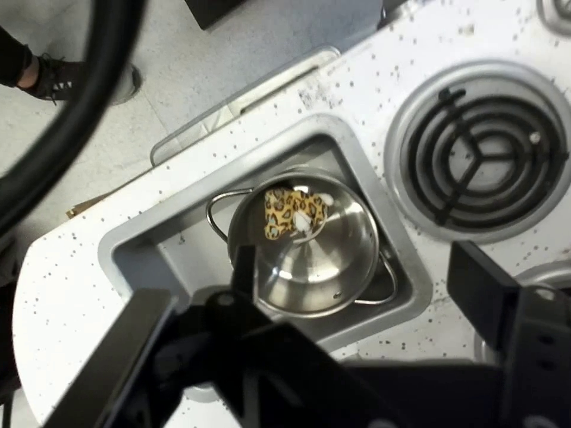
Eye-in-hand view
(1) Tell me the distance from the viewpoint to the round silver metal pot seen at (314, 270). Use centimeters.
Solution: 40.0 cm
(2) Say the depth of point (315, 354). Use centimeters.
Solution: 8.8 cm
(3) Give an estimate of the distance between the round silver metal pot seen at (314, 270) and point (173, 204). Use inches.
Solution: 5.5 in
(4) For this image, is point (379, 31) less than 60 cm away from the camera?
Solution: Yes
